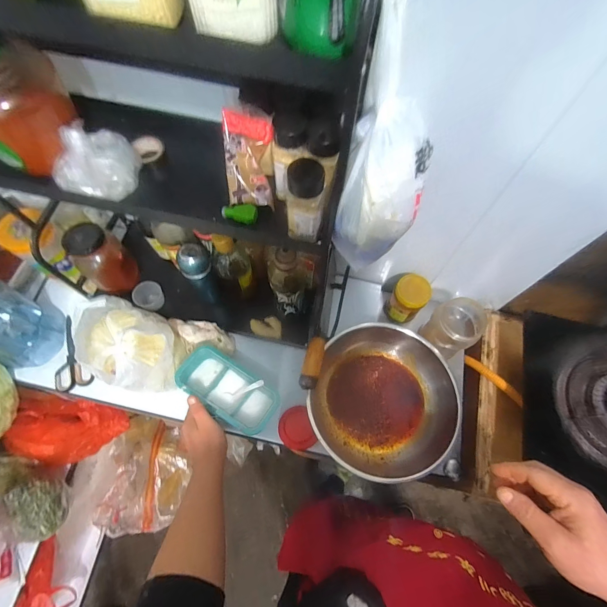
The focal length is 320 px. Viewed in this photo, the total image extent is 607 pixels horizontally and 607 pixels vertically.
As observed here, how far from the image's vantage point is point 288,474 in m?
1.249

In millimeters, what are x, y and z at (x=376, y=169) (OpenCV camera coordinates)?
(73, -128, 326)

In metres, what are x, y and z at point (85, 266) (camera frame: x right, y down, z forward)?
(-0.413, -0.064, 0.628)

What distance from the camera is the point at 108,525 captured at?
100.0 cm

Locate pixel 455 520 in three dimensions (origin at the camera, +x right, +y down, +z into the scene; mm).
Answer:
(624, 898, 1208)

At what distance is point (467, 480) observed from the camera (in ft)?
1.944

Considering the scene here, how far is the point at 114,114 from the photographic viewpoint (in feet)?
1.688

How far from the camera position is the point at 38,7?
0.331m

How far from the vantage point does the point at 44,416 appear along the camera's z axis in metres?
0.771

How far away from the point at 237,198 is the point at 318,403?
391mm

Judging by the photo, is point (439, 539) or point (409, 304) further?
point (409, 304)

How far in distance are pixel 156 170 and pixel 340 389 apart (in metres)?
0.493

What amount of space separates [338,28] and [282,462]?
1336mm

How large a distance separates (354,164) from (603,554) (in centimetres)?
42.9

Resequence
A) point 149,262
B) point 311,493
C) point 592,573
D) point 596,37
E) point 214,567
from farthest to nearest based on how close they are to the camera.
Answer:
1. point 311,493
2. point 149,262
3. point 214,567
4. point 596,37
5. point 592,573

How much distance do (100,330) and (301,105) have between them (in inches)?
21.09

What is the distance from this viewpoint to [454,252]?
0.660 m

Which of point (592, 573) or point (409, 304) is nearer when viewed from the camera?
point (592, 573)

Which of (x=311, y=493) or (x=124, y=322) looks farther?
(x=311, y=493)

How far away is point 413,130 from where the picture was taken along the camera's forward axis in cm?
32.0

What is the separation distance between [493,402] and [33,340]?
0.949 meters

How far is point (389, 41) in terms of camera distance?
0.905ft

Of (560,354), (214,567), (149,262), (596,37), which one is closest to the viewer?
(596,37)
